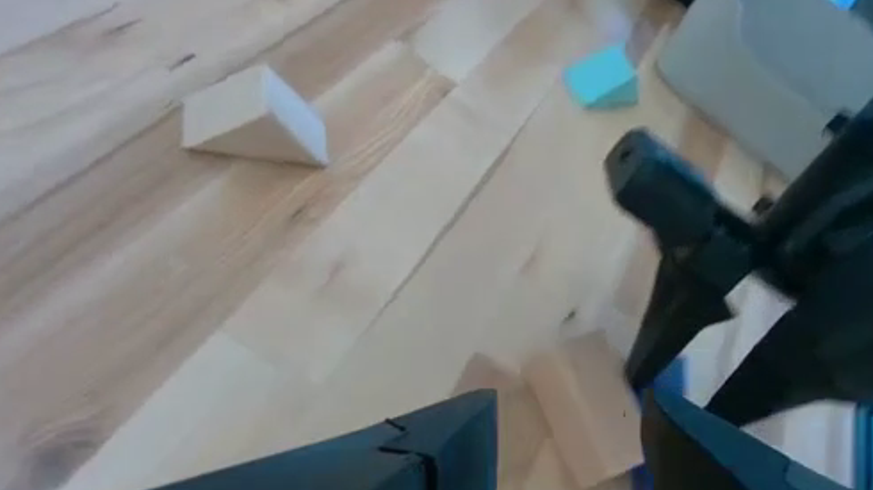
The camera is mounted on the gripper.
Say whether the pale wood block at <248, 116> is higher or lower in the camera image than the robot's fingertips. Higher.
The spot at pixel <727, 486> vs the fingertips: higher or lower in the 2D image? Lower.
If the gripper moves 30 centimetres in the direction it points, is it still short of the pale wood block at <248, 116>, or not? No.
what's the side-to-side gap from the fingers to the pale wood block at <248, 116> Left by 4.7 inches.
